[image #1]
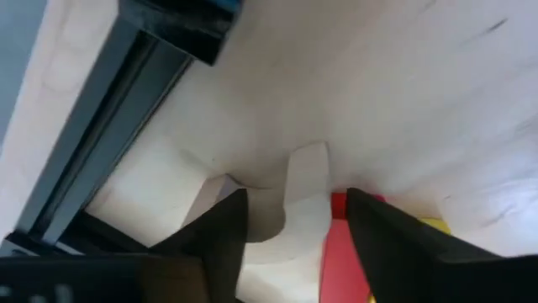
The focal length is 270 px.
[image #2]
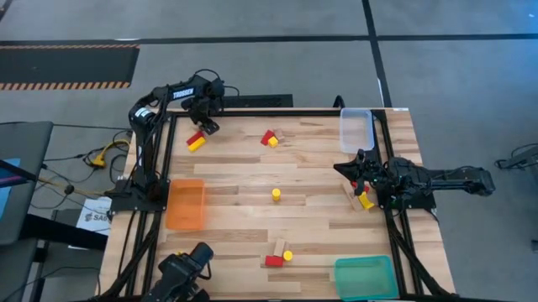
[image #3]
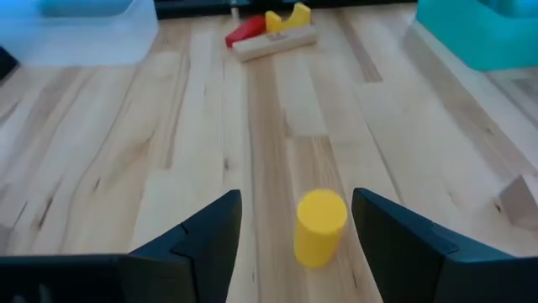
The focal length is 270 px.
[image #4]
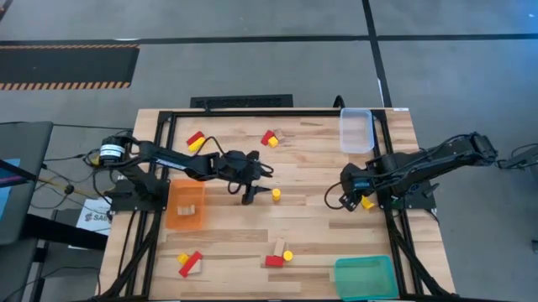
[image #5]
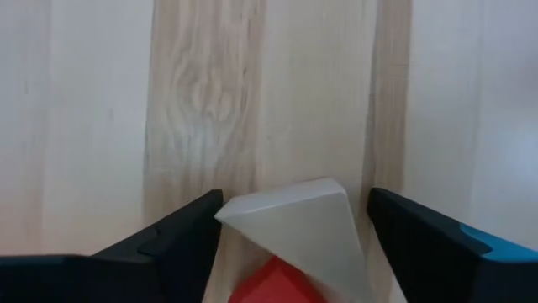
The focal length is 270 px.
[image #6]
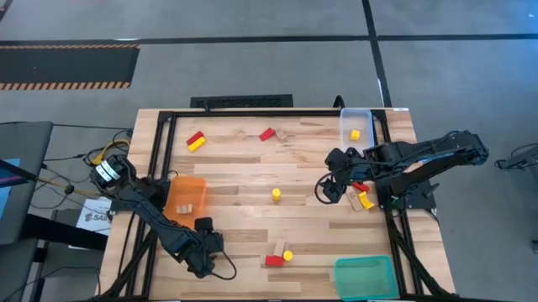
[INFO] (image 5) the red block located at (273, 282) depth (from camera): 101 mm
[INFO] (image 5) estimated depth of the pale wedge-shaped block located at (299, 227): 86 mm
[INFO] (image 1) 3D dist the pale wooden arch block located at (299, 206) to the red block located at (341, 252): 51 mm
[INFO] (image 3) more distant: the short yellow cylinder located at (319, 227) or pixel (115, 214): pixel (115, 214)
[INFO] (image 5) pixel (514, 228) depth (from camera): 106 mm
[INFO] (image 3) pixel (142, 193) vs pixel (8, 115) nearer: pixel (142, 193)
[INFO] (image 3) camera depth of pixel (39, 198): 239 mm
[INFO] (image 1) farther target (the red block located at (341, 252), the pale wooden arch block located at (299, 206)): the red block
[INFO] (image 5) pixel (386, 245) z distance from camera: 94 mm
